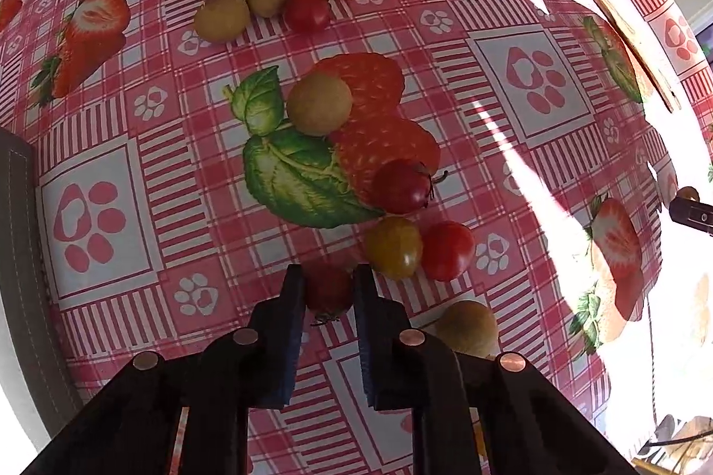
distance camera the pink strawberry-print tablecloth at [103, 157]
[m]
Looks like 0.132 metres.

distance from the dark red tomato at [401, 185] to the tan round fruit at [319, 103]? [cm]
approx 4.4 centimetres

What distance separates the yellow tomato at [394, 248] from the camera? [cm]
About 11.8 centimetres from the camera.

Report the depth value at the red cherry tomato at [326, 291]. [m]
That's 0.115 metres.

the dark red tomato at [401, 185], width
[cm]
2.3 centimetres, roughly.

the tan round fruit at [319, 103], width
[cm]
I'd put it at 2.5 centimetres.

